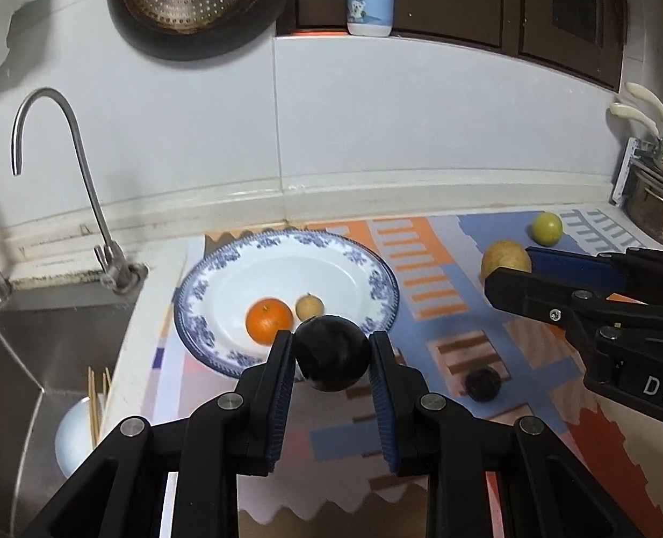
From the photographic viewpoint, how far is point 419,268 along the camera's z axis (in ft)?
1.184

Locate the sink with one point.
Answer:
(13, 364)

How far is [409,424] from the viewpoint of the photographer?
76 millimetres

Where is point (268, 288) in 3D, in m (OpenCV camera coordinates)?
(-0.064, 0.020, 0.334)

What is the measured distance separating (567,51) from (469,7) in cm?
24.1

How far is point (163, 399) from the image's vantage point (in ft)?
0.743

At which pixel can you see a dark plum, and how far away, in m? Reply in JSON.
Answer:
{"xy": [331, 354], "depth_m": 0.106}

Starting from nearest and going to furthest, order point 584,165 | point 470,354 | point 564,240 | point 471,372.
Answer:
point 471,372
point 470,354
point 564,240
point 584,165

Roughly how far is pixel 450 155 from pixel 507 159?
115 millimetres

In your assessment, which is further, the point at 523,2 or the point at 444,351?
the point at 523,2

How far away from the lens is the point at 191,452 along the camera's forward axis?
0.198 feet

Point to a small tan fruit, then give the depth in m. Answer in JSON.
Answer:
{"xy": [309, 306], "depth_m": 0.283}

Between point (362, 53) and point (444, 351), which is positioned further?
point (362, 53)

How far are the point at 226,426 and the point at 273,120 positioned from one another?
0.375m

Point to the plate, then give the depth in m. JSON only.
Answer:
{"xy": [381, 281], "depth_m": 0.326}

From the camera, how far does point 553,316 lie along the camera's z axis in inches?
4.10

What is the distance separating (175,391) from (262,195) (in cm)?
27.2

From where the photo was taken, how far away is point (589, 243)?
1.335ft

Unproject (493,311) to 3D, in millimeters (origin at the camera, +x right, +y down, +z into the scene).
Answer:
(164, 44, 304)

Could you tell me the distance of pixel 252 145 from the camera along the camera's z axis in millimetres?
386

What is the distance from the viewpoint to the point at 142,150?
0.355 metres
